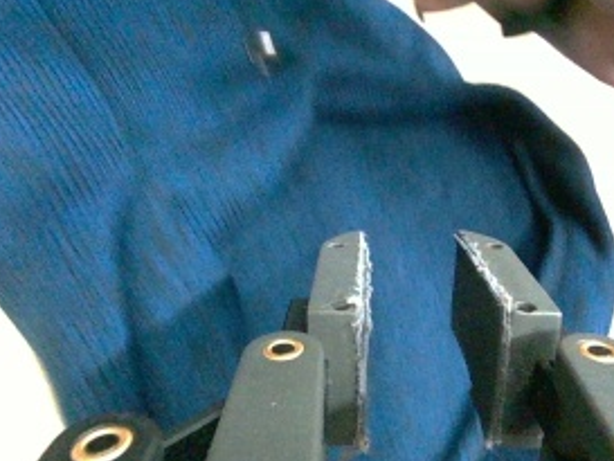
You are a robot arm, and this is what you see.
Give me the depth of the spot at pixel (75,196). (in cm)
around 12 centimetres
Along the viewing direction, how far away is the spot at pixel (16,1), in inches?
around 5 inches
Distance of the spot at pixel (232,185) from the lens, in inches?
around 6 inches
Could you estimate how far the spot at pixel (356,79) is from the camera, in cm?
around 20 centimetres
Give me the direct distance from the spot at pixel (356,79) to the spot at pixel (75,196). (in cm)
around 12 centimetres
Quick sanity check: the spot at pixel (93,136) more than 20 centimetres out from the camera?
no
